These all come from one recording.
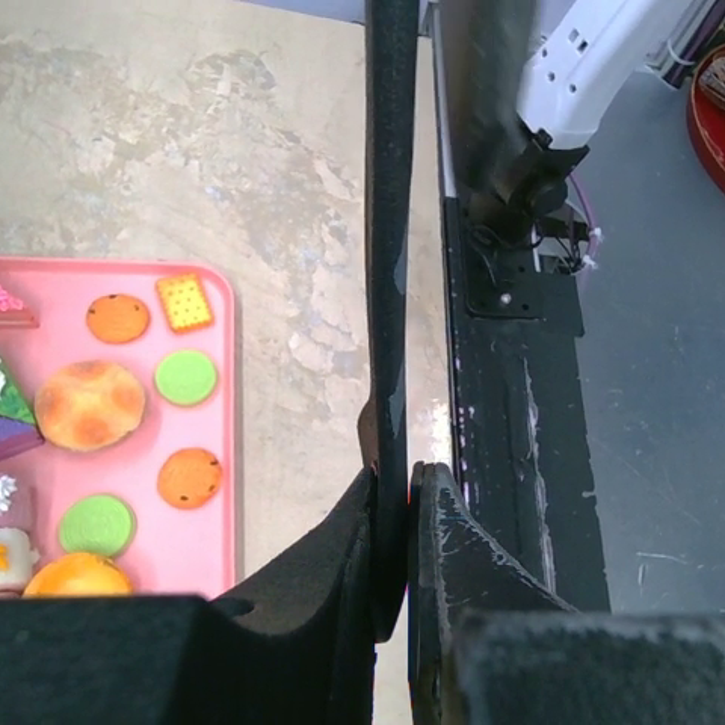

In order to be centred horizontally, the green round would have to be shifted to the right.
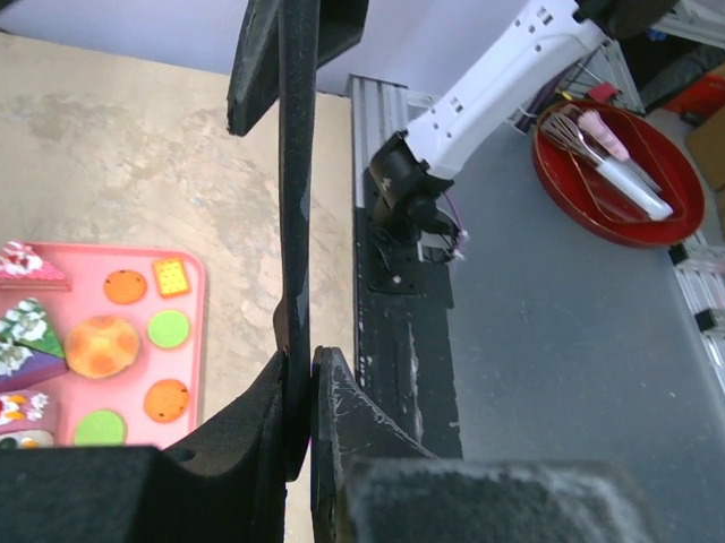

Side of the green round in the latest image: left.
